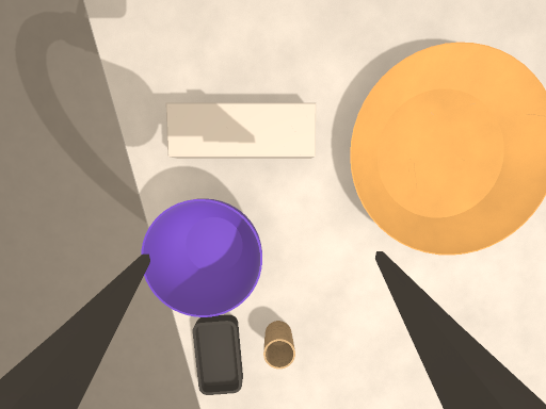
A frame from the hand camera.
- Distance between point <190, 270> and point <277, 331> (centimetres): 11.0
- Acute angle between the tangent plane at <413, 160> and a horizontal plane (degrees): 0
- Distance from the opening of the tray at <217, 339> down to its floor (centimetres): 1.0
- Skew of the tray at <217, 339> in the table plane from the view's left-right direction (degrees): 86
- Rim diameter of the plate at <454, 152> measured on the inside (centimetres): 19.7
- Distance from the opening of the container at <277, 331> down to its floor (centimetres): 3.3
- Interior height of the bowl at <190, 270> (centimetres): 5.0
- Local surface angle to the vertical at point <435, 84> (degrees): 63
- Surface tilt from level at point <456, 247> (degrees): 37
